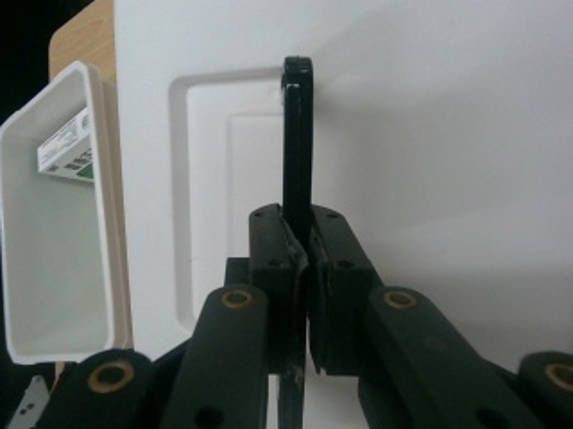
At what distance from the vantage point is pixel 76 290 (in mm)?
409

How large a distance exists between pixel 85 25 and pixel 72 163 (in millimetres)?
260

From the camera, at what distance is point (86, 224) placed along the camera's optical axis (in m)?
0.436

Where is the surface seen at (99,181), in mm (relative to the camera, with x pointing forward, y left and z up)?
(277, 138, 24)

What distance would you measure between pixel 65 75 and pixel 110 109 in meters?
0.053

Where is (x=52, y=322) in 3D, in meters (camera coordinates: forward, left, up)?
(0.379, 0.238, -0.111)

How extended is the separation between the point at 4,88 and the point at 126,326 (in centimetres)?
103.7

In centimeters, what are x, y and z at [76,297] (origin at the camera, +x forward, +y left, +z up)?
(40.7, 22.9, -9.1)

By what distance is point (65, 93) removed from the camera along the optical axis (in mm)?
335

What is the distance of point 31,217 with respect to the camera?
39.0 cm

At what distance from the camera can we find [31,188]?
39.6 centimetres

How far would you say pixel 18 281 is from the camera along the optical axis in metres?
0.366

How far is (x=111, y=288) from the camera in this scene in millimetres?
265

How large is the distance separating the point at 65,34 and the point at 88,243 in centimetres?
34.4

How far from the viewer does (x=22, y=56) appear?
3.269 feet

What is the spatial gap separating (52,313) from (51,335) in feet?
0.078

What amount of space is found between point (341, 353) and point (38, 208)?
1.389ft

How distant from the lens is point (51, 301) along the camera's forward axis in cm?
38.6
